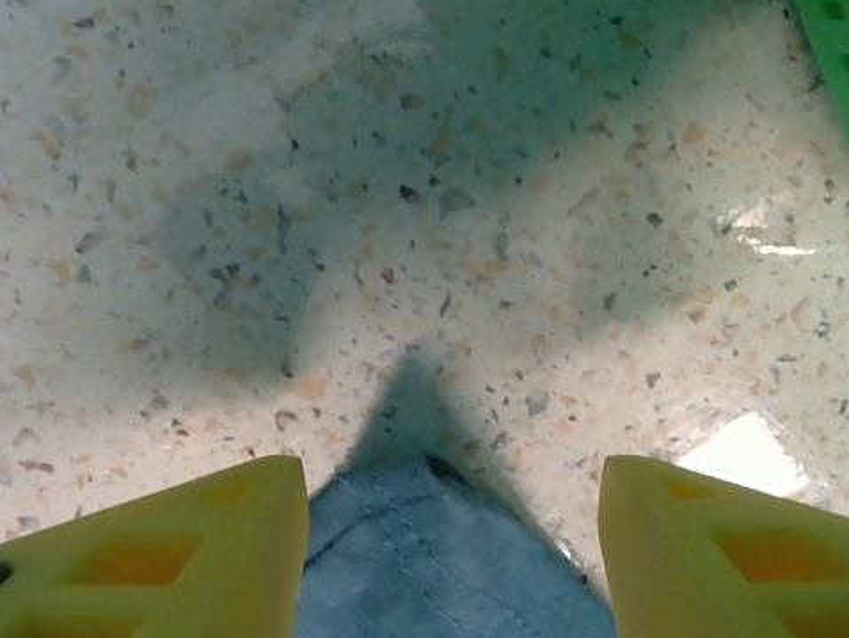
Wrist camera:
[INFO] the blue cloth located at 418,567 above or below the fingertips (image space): below
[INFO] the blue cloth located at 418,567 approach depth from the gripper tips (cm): 1
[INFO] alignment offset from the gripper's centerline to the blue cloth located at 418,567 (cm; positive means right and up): (-1, -3)
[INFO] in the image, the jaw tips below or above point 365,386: below
